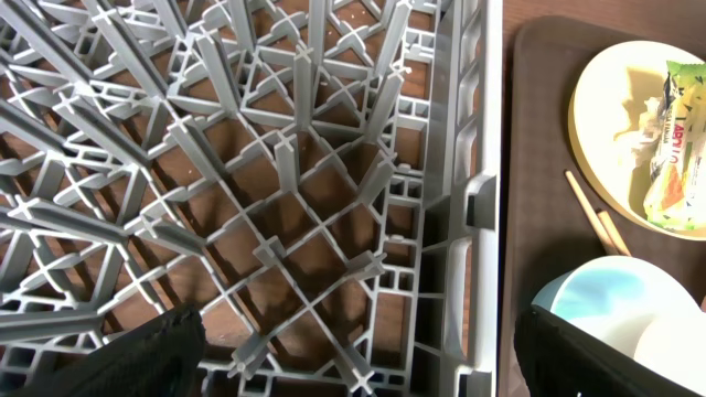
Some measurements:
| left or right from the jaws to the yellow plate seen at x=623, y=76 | right |
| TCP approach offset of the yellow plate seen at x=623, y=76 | 27.4cm |
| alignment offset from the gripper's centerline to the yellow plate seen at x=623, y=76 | 24.7cm to the right, then 3.0cm up |
